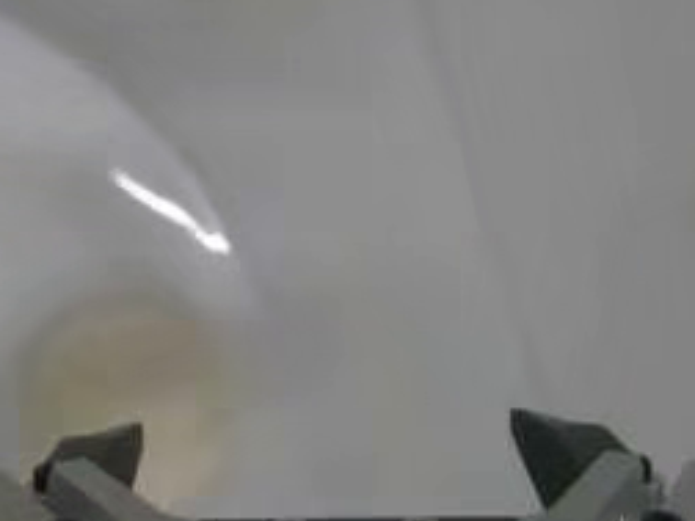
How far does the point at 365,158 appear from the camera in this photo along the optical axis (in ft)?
1.67

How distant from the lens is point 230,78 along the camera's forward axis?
1.483 ft

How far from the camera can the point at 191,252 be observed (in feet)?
1.25

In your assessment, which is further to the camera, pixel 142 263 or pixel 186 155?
pixel 186 155

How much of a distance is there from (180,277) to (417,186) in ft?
0.65

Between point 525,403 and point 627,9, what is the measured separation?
228 mm

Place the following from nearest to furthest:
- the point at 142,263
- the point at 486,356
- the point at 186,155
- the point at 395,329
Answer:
the point at 142,263
the point at 186,155
the point at 395,329
the point at 486,356

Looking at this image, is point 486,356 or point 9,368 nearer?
point 9,368

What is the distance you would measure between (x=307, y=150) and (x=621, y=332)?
201 millimetres

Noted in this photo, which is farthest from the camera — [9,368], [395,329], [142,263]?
[395,329]

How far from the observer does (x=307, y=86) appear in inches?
19.30

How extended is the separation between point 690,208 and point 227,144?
0.788ft

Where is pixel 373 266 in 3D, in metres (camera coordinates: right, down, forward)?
(0.013, 0.003, 0.486)

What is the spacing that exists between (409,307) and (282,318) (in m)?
0.09

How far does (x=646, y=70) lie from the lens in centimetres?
48.8

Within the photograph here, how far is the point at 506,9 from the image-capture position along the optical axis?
1.766 feet

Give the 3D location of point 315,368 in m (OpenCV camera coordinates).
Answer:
(-0.016, 0.051, 0.436)

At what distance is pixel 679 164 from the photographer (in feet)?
1.58

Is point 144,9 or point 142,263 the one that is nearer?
point 142,263

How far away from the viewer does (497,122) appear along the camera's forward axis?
552mm

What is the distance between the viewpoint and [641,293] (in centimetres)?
50.5

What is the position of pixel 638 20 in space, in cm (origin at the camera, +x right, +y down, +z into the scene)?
(15.3, -12.7, 48.8)

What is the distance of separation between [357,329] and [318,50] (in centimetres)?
15.7
